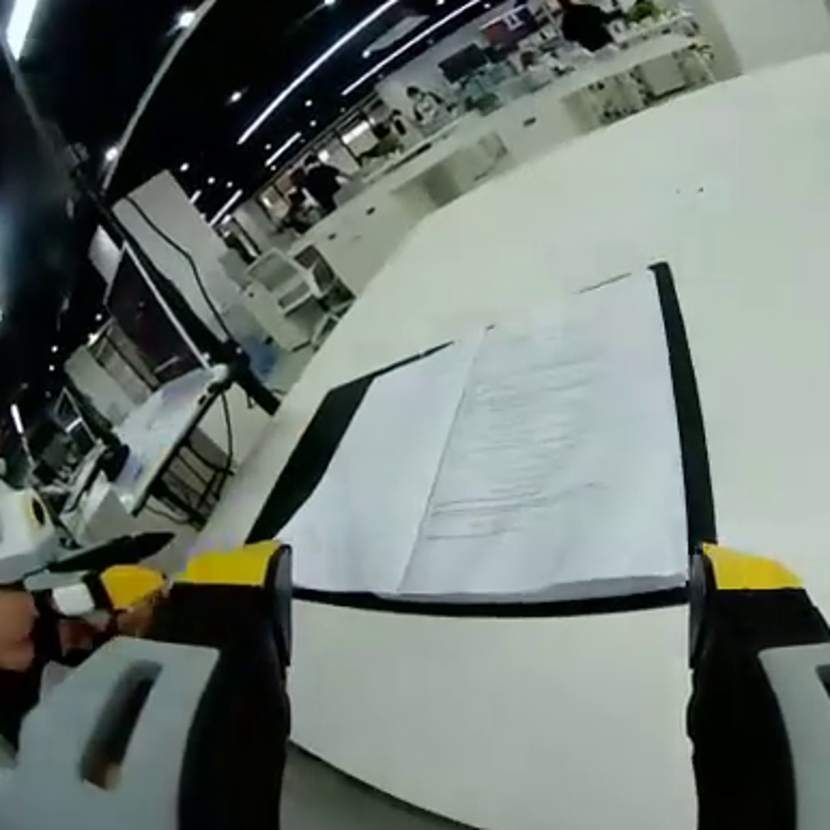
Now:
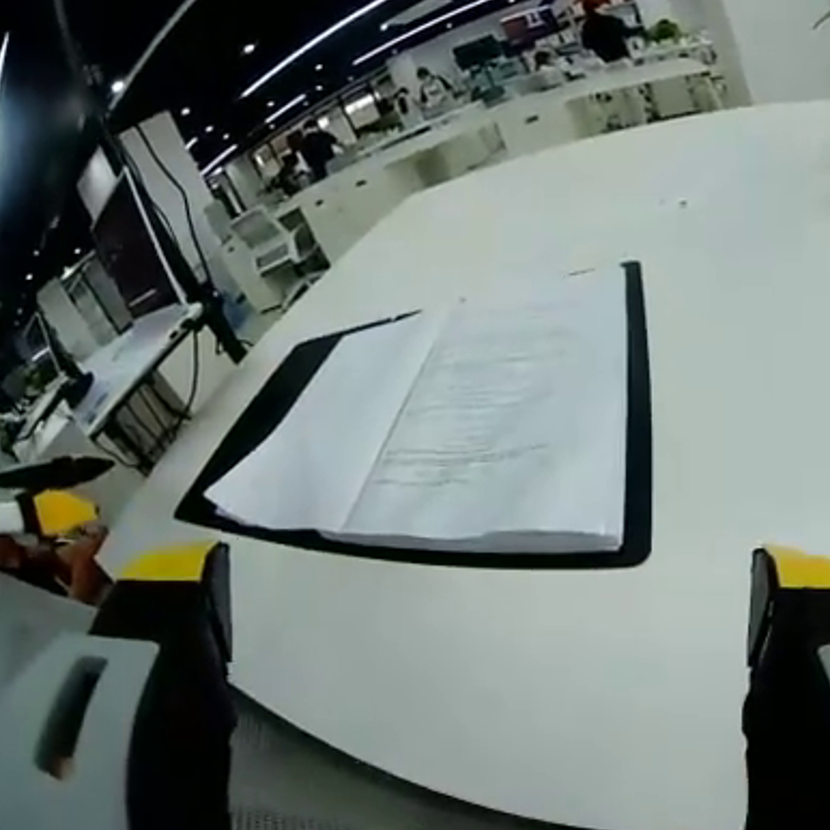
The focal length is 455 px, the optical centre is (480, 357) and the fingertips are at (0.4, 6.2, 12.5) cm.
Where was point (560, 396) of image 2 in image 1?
[606, 424]
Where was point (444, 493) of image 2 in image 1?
[500, 544]
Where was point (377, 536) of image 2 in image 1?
[435, 595]
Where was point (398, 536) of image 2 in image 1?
[458, 593]
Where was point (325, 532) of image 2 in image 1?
[382, 593]
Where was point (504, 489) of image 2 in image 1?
[561, 534]
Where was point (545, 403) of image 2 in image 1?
[591, 434]
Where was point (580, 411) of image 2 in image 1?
[630, 439]
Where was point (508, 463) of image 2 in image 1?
[562, 505]
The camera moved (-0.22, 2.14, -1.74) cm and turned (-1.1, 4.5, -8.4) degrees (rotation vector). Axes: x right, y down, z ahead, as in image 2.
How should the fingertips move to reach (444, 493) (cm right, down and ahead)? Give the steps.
Match in image 1: (500, 544)
Lens distortion: too large to triangulate
Depth by eye: about 28.3 cm
Right of the camera: about -2.3 cm
Down from the camera: about 8.8 cm
Offset = (right, down, depth) - fingertips = (-2.3, 8.8, 28.3) - (0.4, 6.2, 12.5) = (-2.7, 2.6, 15.8) cm
Between the fingers? no
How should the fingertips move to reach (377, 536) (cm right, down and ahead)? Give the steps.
Match in image 1: (435, 595)
Lens distortion: too large to triangulate
Depth by eye: about 27.6 cm
Right of the camera: about -6.7 cm
Down from the camera: about 11.8 cm
Offset = (right, down, depth) - fingertips = (-6.7, 11.8, 27.6) - (0.4, 6.2, 12.5) = (-7.1, 5.6, 15.1) cm
Between the fingers? no
